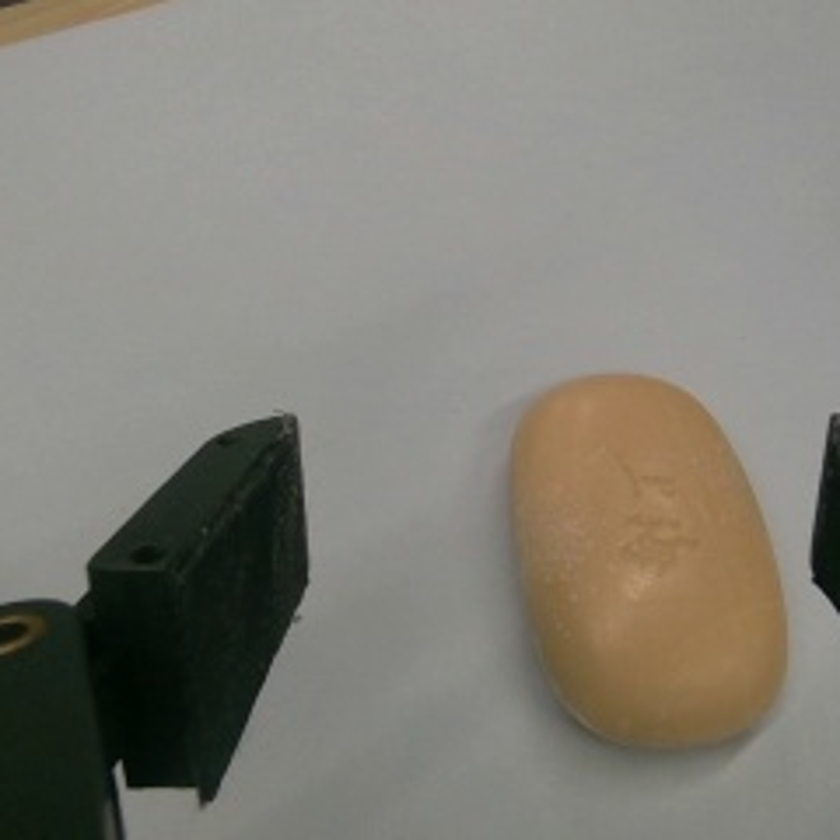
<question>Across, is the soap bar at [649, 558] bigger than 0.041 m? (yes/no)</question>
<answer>Yes.</answer>
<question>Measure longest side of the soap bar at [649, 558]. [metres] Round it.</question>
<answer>Approximately 0.09 m.</answer>
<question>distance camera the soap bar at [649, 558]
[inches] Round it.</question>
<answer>6 in or so.</answer>
